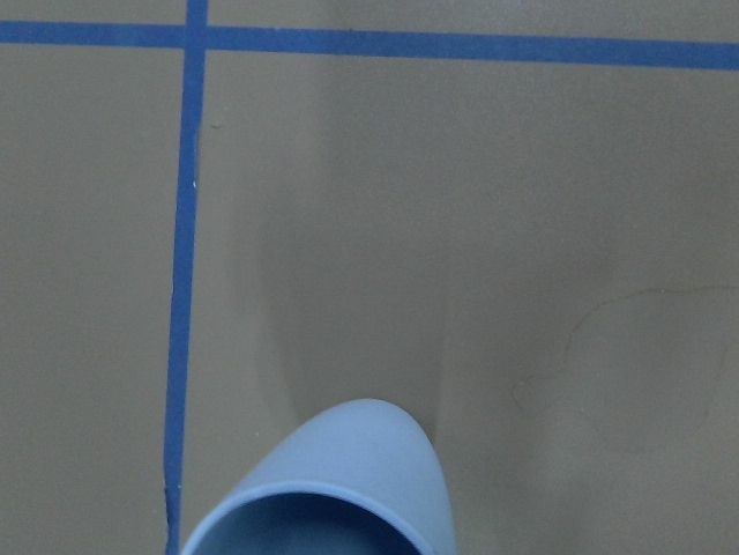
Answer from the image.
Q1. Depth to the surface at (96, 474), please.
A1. Approx. 26.4 cm.

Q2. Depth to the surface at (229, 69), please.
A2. Approx. 23.5 cm.

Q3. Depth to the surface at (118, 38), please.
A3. Approx. 24.1 cm.

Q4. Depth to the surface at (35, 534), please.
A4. Approx. 27.2 cm.

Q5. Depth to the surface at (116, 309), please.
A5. Approx. 25.3 cm.

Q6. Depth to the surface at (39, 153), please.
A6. Approx. 25.1 cm.

